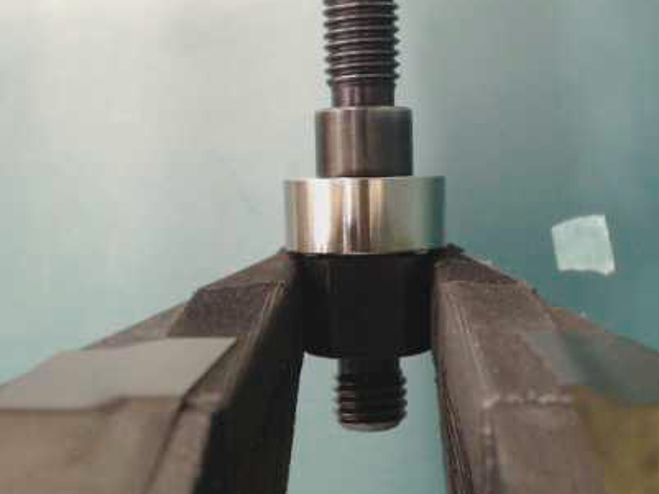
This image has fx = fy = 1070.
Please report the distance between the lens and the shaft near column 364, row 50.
15.6cm

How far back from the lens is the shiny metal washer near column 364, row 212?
15.3cm

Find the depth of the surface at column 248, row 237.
23.4cm

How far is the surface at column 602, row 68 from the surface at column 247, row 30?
8.3cm

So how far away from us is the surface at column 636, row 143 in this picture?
22.6cm

